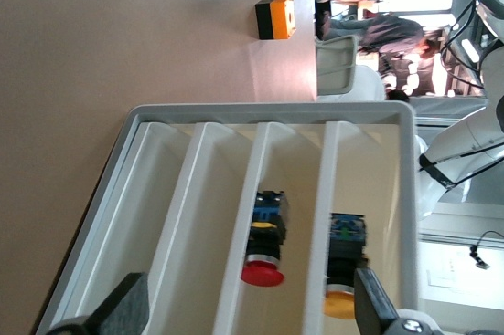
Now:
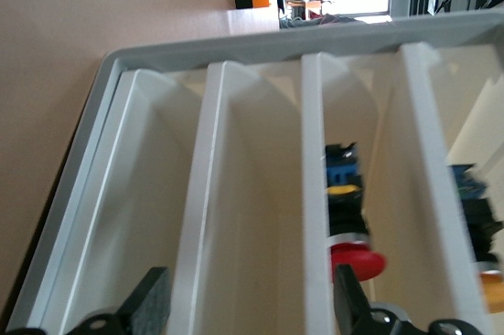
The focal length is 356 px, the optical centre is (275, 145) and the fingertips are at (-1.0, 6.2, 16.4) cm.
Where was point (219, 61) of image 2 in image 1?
[203, 121]
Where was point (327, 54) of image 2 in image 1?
[276, 122]
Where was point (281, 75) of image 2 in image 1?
[250, 130]
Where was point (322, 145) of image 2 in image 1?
[255, 192]
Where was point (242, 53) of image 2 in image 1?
[221, 116]
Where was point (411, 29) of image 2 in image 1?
[334, 111]
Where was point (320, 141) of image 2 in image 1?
[255, 189]
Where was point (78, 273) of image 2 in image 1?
[93, 270]
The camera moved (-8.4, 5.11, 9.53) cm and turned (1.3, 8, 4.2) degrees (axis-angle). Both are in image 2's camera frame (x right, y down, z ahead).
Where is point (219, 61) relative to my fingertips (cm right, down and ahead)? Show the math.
Same point in image 1: (203, 121)
Lens distortion: small
Without the rotation = (203, 121) rotated by (-1.3, -8, -4.2) degrees = (148, 136)
Parallax in y = 136 - 61 = 75 px
Pixels from centre = 136 - 145 = -9 px
Depth = (focal length * move down - pixels from centre * move ahead) / parallax = (356 * 5.11 - (-9) * 9.53) / 75 = (1819.16 - (-85.77)) / 75 = 1904.93 / 75 = 25.4 cm
Right of the camera = (x - centre x) * depth / focal length = (219 - 275) * 25.4 / 356 = -4.0 cm
Down from the camera = (y - centre y) * depth / focal length = (61 - 145) * 25.4 / 356 = -6.0 cm
From the fingertips = (right, down, depth) - fingertips = (-4.0, -6.0, 25.4) - (-1.0, 6.2, 16.4) = (-3.0, -12.2, 9.0) cm
Between the fingers? no
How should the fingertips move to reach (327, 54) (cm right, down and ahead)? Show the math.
Same point in image 1: (276, 122)
Lens distortion: small
Without the rotation = (276, 122) rotated by (-1.3, -8, -4.2) degrees = (225, 132)
Parallax in x = 225 - 327 = -102 px
Pixels from centre = 225 - 275 = -50 px
Depth = (focal length * move right - pixels from centre * move ahead) / parallax = (356 * (-8.4) - (-50) * 9.53) / (-102) = (-2990.4 - (-476.5)) / (-102) = -2513.9 / (-102) = 24.6 cm
Right of the camera = (x - centre x) * depth / focal length = (327 - 275) * 24.6 / 356 = 3.6 cm
Down from the camera = (y - centre y) * depth / focal length = (54 - 145) * 24.6 / 356 = -6.3 cm
From the fingertips = (right, down, depth) - fingertips = (3.6, -6.3, 24.6) - (-1.0, 6.2, 16.4) = (4.6, -12.5, 8.2) cm
Between the fingers? no
